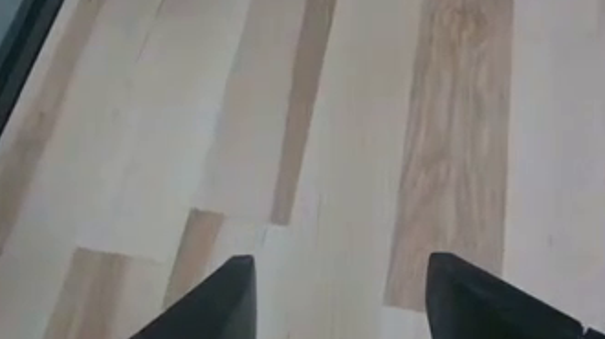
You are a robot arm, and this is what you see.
The photo places point (578, 17) at a depth of 12.0 in.
Relative to the camera, point (296, 327) sits at a depth of 9.2 in.
Measured in 3D, the distance from point (8, 220) to point (296, 327) is 5.3 in.
In the real scene, point (266, 251) and point (283, 61) are separated by 3.9 in, point to point.
The scene depth at point (8, 220) is 10.0 in.
Seen from the camera, point (330, 2) lies further off than point (281, 262) by about 2.5 in.
Straight-line distance, point (281, 262) to point (578, 17): 7.8 in.
In this image, the depth of point (266, 251) is roughly 9.8 in.
